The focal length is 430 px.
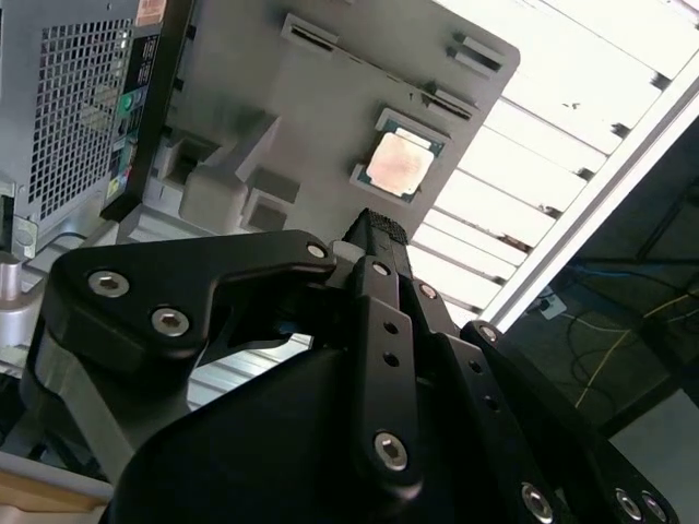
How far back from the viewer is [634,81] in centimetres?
31.5

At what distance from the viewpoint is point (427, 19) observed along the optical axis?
0.294 m

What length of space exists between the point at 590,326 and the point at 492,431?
1599 millimetres

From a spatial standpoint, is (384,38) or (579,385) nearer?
(384,38)

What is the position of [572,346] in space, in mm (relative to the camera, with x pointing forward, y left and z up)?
(1504, -788, -308)

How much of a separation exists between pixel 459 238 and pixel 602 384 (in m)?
1.559

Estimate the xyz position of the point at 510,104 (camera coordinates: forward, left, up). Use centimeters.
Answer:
(32.7, -12.4, 11.8)

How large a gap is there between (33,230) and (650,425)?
1987 millimetres

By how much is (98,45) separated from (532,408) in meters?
0.264

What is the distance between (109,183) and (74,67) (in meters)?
0.120

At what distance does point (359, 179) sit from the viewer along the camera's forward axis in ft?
1.130

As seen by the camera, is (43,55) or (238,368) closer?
(43,55)

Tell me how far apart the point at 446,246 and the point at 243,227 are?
0.593 ft

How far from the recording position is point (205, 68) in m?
0.316

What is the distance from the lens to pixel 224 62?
0.314m

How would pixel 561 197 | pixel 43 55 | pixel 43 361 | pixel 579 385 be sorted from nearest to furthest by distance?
pixel 43 361 < pixel 43 55 < pixel 561 197 < pixel 579 385

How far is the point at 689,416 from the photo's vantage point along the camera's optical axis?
4.847 feet

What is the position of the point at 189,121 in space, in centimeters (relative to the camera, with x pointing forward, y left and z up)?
(33.8, 12.4, 10.8)

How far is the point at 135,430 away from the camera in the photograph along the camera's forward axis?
0.215 ft

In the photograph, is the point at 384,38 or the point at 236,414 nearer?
the point at 236,414

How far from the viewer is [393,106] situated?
324 mm

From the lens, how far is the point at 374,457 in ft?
0.203

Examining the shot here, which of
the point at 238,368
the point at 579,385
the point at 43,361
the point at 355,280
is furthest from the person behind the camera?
the point at 579,385
